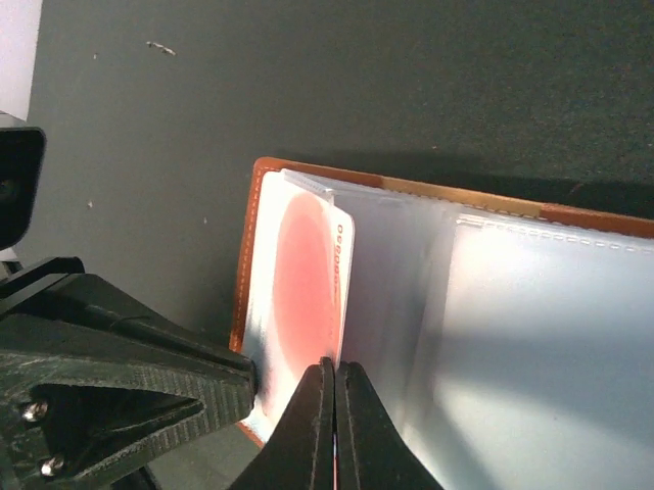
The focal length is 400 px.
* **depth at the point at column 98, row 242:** 27.3 centimetres.
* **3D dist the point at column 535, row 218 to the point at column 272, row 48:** 12.0 centimetres.
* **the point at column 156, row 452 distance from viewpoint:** 13.0 centimetres.
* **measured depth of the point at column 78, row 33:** 33.3 centimetres.
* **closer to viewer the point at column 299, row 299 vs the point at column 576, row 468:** The point at column 576, row 468.
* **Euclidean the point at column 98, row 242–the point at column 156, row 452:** 18.8 centimetres.
